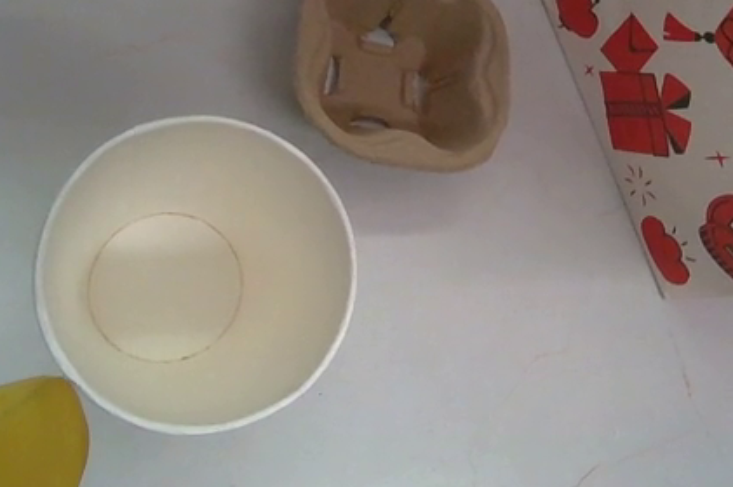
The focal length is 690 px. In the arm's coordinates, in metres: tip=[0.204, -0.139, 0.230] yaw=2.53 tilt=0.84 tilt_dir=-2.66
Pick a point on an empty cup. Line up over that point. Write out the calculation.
Empty cup: at (194, 268)
Spot straight below the gripper: (214, 377)
Offset right in the image ~ 0.000 m
Offset up in the image ~ 0.042 m
Image right, in the arm's axes = (cos(yaw), sin(yaw)) = (cos(2.53), sin(2.53)) = (-0.819, 0.574)
Image up, in the arm's axes = (-sin(yaw), cos(yaw)) = (-0.574, -0.819)
Move = offset right * image right + offset up * image up = 0.000 * (-0.819, 0.574) + 0.042 * (-0.574, -0.819) = (-0.024, -0.034) m
Target = tip + move = (0.204, -0.139) + (-0.024, -0.034) = (0.180, -0.173) m
Distance to move = sqrt((-0.024)**2 + (-0.034)**2) = 0.042 m
Lined up before the move (within 0.02 m)? 0.042 >= 0.02, so no
